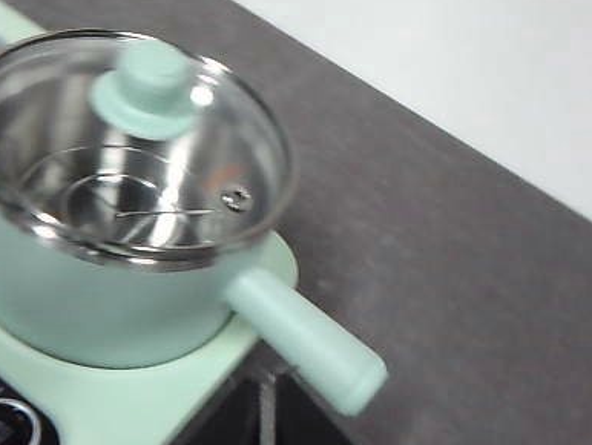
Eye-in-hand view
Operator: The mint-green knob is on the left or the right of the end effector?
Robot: I'm going with left.
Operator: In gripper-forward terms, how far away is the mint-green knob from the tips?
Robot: 20.1 cm in the pointing direction.
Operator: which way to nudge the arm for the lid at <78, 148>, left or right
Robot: left
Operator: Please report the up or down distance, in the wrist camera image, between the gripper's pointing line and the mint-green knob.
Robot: Around 1.8 cm up, I think.
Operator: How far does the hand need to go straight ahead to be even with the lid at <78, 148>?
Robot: Close to 26.1 cm.
